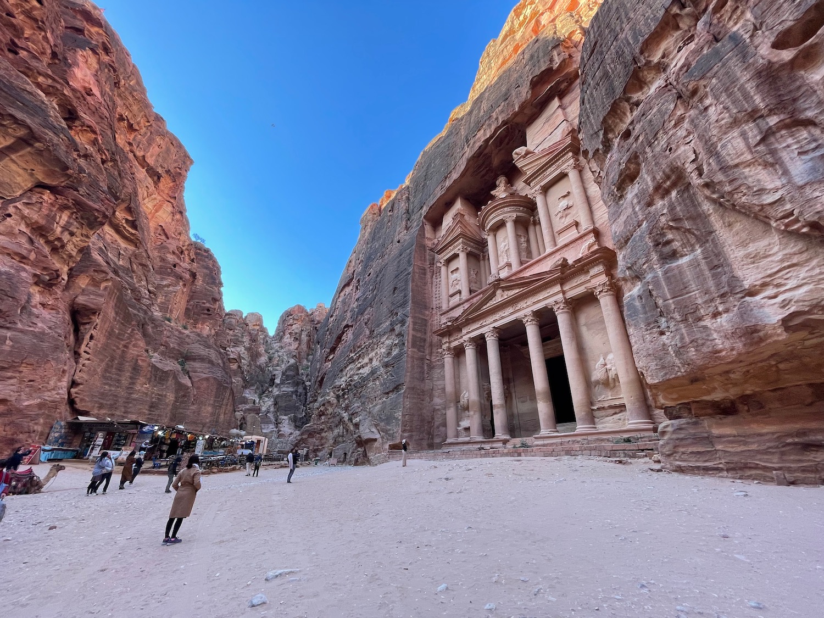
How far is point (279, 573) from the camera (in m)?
3.479
